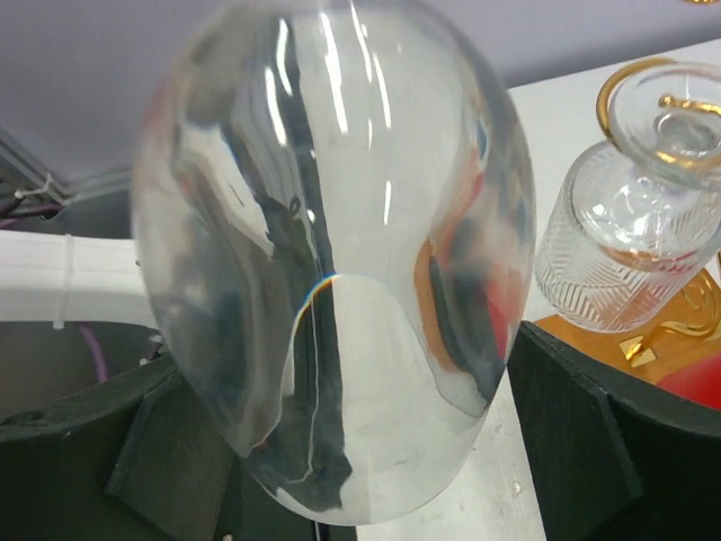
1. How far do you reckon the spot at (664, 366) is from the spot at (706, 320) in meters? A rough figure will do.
approx. 0.10 m
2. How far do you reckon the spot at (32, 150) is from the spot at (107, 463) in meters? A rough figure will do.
approx. 0.68 m
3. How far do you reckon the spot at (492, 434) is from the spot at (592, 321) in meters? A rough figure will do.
approx. 0.24 m
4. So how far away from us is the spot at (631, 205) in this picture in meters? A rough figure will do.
approx. 0.18 m
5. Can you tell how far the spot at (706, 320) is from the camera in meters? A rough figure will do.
approx. 0.35 m
